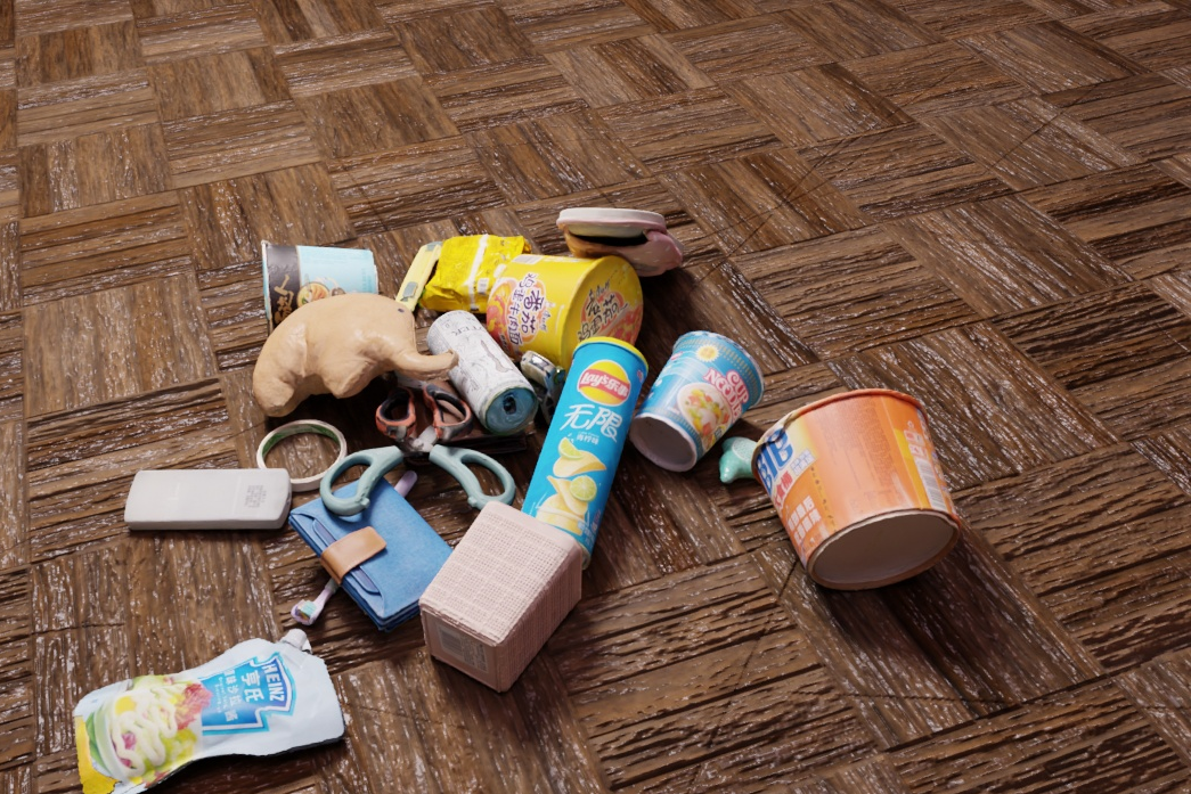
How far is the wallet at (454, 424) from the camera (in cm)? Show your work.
Edges: (397, 377), (526, 448)
Actual size parallel to the image plane ~ 14.5 cm
Size in the image = sqrt((526 - 397)**2 + (448 - 377)**2) = 147 px
Focal length ~ 1050 px
Depth = focal length * actual size / size in the image = 1050 * 14.5 / 147 = 103.6 cm
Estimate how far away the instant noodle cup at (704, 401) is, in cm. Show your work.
Edges: (742, 347), (638, 450)
Actual size parallel to the image plane ~ 13.8 cm
Size in the image = sqrt((742 - 638)**2 + (450 - 347)**2) = 146 px
Depth = focal length * actual size / size in the image = 1050 * 13.8 / 146 = 99.2 cm
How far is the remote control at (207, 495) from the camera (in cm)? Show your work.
Edges: (127, 499), (291, 498)
Actual size parallel to the image plane ~ 15.0 cm
Size in the image = sqrt((291 - 127)**2 + (499 - 498)**2) = 164 px
Depth = focal length * actual size / size in the image = 1050 * 15.0 / 164 = 96.0 cm
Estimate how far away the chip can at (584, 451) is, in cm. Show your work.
Edges: (617, 338), (559, 529)
Actual size parallel to the image plane ~ 17.7 cm
Size in the image = sqrt((617 - 559)**2 + (529 - 338)**2) = 200 px
Depth = focal length * actual size / size in the image = 1050 * 17.7 / 200 = 92.9 cm
